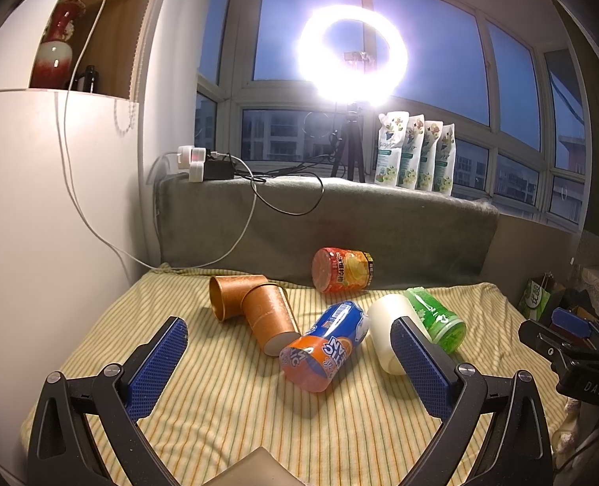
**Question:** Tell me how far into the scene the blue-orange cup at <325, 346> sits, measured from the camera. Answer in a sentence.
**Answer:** The range from the camera to the blue-orange cup at <325, 346> is 9.3 inches.

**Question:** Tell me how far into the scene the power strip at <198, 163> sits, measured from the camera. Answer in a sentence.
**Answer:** The range from the camera to the power strip at <198, 163> is 17.5 inches.

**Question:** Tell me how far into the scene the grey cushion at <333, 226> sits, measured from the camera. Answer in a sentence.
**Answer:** The range from the camera to the grey cushion at <333, 226> is 18.8 inches.

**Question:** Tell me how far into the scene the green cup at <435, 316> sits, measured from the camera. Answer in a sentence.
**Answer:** The range from the camera to the green cup at <435, 316> is 11.4 inches.

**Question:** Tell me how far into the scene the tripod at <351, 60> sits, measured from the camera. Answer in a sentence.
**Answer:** The range from the camera to the tripod at <351, 60> is 20.4 inches.

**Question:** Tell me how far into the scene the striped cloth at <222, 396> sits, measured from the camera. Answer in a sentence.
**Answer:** The range from the camera to the striped cloth at <222, 396> is 8.5 inches.

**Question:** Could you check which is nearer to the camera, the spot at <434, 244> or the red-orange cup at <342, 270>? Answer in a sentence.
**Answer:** Of the spot at <434, 244> and the red-orange cup at <342, 270>, the camera is closer to the red-orange cup at <342, 270>.

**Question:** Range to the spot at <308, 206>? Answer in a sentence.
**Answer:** The spot at <308, 206> has a depth from the camera of 18.3 inches.

